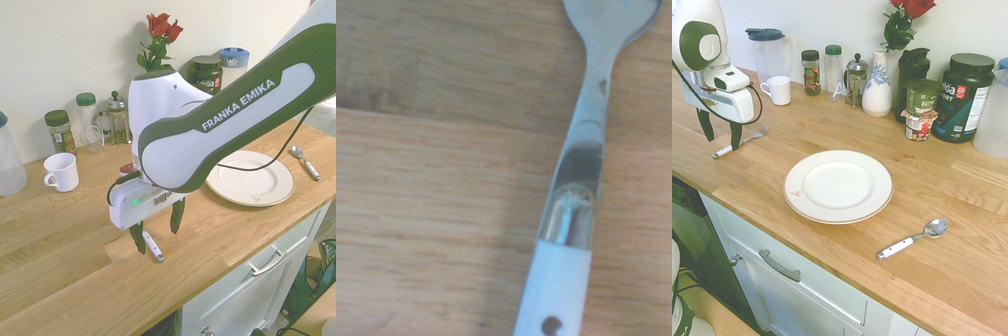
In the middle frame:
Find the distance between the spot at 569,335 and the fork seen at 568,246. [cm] 2.0 centimeters
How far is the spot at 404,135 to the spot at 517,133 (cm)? 2.9 centimeters
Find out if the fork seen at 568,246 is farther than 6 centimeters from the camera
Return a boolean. true
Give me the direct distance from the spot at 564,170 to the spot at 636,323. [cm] 4.3 centimeters
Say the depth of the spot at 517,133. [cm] 16.9 centimeters
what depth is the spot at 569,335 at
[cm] 15.3 centimeters
